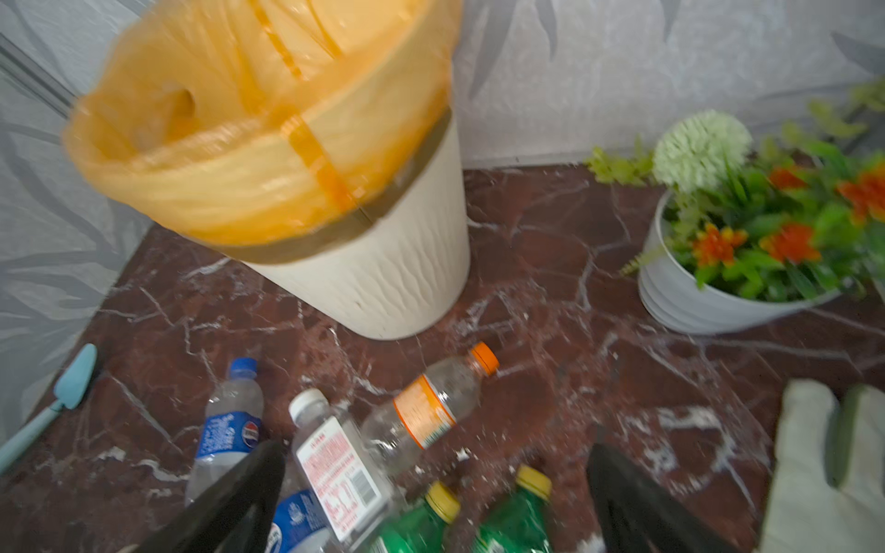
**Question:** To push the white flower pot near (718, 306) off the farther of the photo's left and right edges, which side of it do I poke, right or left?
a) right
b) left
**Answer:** a)

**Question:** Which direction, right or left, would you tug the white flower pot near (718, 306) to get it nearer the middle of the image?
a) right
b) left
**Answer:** b)

